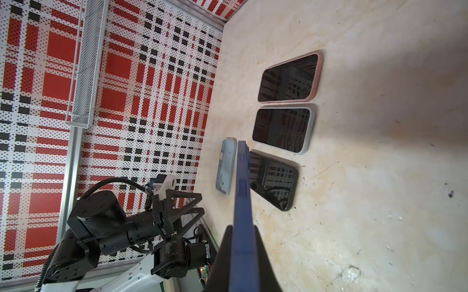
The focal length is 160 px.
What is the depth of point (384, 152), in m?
0.183
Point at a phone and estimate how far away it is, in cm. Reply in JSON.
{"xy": [272, 175], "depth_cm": 31.4}
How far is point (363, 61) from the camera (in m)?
0.214
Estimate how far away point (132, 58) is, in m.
0.601
